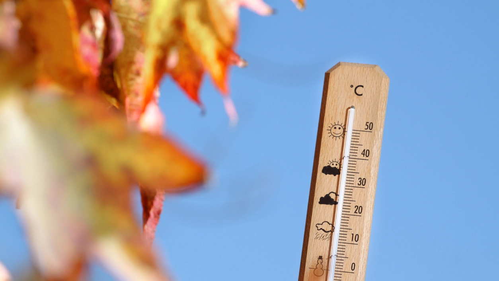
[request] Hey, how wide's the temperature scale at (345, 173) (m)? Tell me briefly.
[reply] A grasp on the temperature scale at (345, 173) requires a jaw opening of about 0.036m.
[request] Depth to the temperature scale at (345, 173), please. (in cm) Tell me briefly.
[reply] The estimated depth of the temperature scale at (345, 173) from the camera is 41.3cm.
